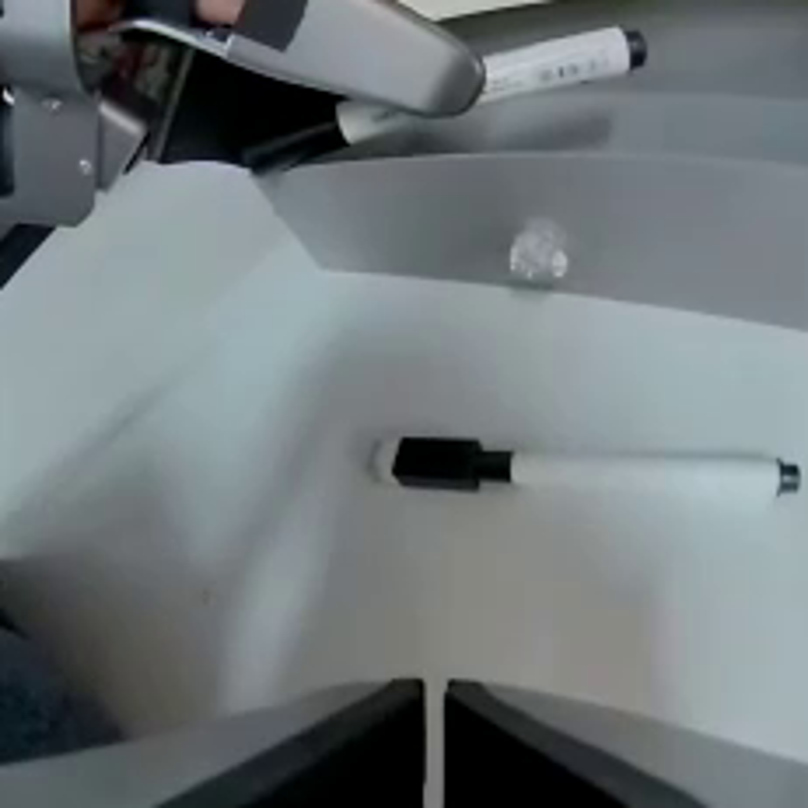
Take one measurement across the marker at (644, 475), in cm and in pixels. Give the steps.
Actual size ~ 11.6 cm
Endpoints: (376, 460), (798, 484)
Size in pixels = sqrt((798 - 376)**2 + (484 - 460)**2) = 423 px
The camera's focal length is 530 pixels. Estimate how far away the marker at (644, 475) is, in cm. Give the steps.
Depth = focal length * actual size / size in pixels = 530 * 11.6 / 423 = 14.5 cm
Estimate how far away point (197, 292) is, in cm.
27.1
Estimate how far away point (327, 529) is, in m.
0.162
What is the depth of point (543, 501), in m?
0.143
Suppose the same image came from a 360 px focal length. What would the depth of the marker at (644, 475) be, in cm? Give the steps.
Depth = focal length * actual size / size in pixels = 360 * 11.6 / 423 = 9.9 cm
